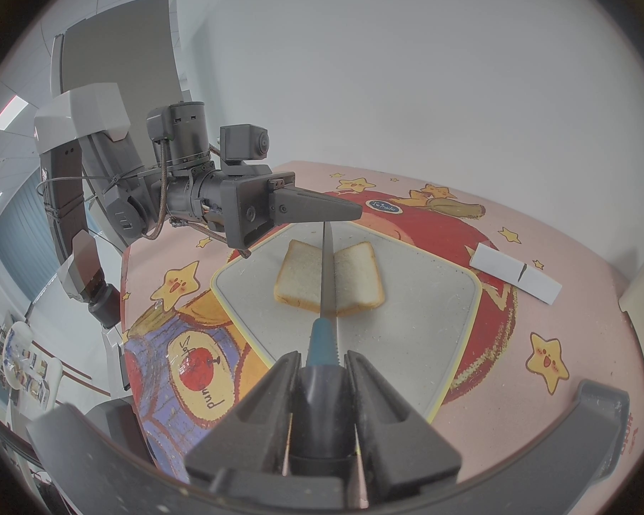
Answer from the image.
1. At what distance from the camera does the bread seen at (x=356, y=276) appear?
17.5 centimeters
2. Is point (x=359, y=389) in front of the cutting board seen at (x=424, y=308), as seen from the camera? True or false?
True
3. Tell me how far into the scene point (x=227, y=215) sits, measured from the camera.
11.6 centimeters
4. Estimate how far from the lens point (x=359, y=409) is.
5.3 centimeters
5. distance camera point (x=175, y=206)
14.9 centimeters
